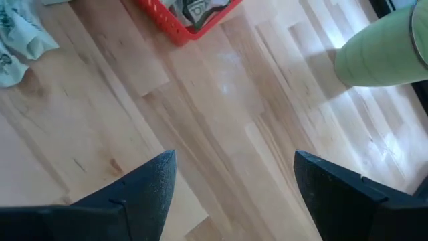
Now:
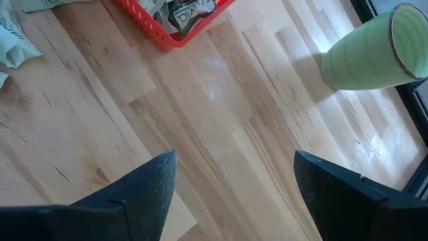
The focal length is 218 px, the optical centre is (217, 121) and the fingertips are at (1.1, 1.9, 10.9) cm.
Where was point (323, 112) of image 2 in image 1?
[336, 108]
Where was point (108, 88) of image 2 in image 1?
[123, 81]
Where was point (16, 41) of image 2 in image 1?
[35, 33]
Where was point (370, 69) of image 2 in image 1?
[387, 65]
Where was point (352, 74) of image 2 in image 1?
[368, 70]
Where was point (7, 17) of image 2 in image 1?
[27, 10]
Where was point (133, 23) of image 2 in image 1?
[147, 17]
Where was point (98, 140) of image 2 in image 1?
[113, 132]
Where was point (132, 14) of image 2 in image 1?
[148, 7]
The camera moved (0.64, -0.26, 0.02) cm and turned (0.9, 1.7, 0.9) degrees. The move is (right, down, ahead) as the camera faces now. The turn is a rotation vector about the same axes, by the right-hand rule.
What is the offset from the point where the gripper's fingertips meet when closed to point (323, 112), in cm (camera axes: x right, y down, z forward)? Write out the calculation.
Same point in image 1: (336, 108)
Lens distortion: small
With the camera's turn undone = (336, 108) rotated by (-0.9, -1.7, -0.9) degrees = (327, 110)
Disparity in x = 327 - 323 = 4 px, too small to triangulate
Depth ≈ 31.8 cm
Right of the camera ≈ 15.6 cm
Down from the camera ≈ -1.4 cm
Offset = (right, down, depth) - fingertips = (15.6, -1.4, 31.8) - (1.1, 1.9, 10.9) = (14.5, -3.3, 20.9) cm
Between the fingers? no
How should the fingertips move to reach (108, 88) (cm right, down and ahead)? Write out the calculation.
Same point in image 1: (123, 81)
Lens distortion: small
With the camera's turn undone = (123, 81) rotated by (-0.9, -1.7, -0.9) degrees = (115, 86)
Disparity in x = 115 - 108 = 7 px, too small to triangulate
Depth ≈ 21.5 cm
Right of the camera = (x - centre x) · depth / focal length = (108 - 217) · 21.5 / 218 = -10.8 cm
Down from the camera = (y - centre y) · depth / focal length = (88 - 121) · 21.5 / 218 = -3.3 cm
Offset = (right, down, depth) - fingertips = (-10.8, -3.3, 21.5) - (1.1, 1.9, 10.9) = (-11.9, -5.2, 10.6) cm
Between the fingers? no
